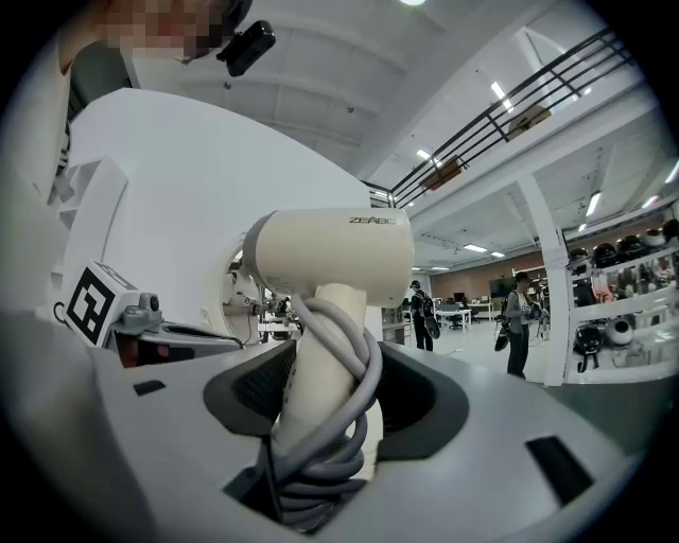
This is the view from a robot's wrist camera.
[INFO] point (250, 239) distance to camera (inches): 4.1
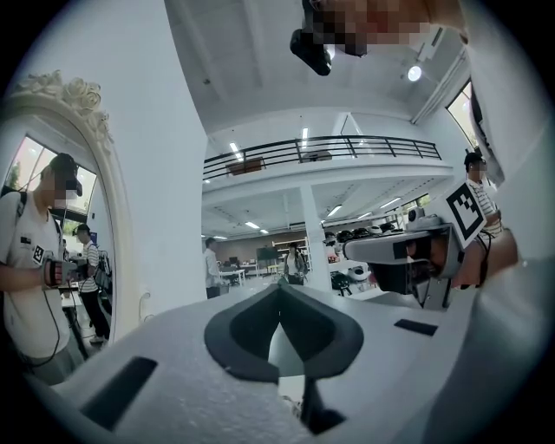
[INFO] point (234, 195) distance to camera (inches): 104.3
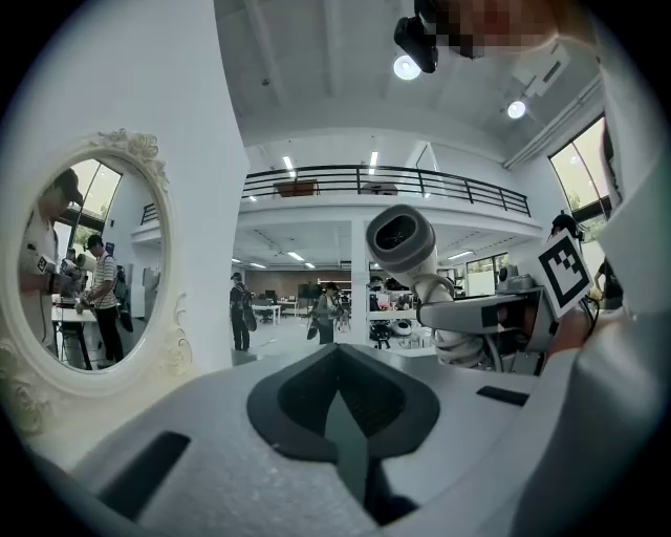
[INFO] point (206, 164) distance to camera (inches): 20.6
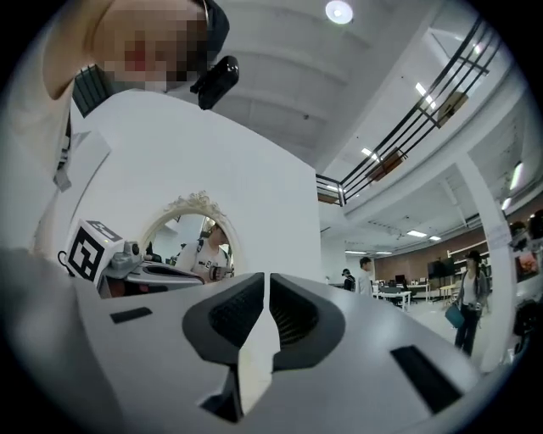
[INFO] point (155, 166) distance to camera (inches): 22.5
